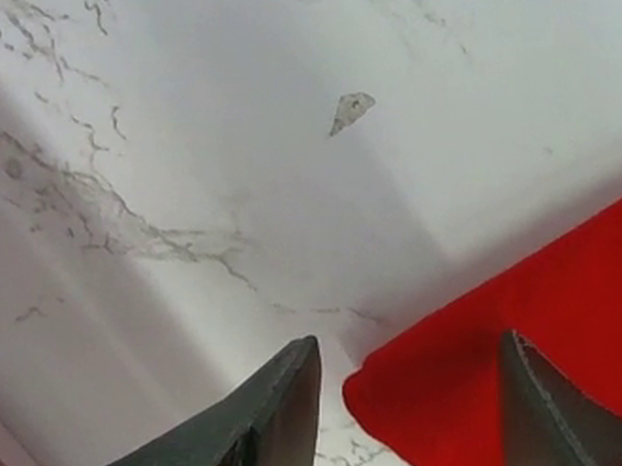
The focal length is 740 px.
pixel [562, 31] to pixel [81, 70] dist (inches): 4
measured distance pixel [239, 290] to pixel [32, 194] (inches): 2
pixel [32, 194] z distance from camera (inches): 7
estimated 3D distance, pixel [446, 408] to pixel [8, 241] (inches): 4
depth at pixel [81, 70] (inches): 7
